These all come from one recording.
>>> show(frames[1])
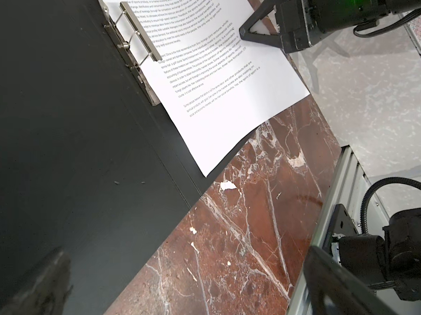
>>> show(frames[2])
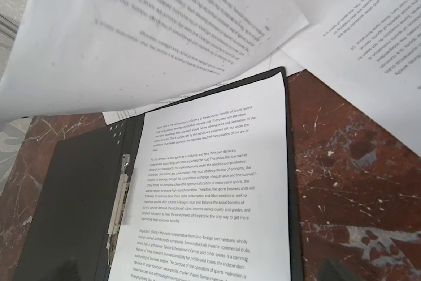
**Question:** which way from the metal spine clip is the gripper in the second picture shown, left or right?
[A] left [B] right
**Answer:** B

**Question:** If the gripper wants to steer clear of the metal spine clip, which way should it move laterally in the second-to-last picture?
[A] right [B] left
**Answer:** A

